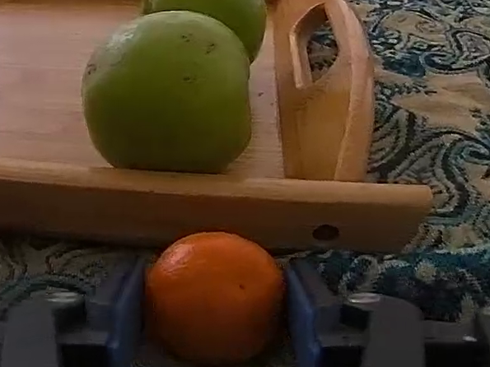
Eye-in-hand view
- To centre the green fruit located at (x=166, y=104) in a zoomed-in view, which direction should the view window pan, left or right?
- Left.
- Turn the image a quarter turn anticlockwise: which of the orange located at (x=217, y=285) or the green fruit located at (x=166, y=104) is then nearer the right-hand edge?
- The orange.
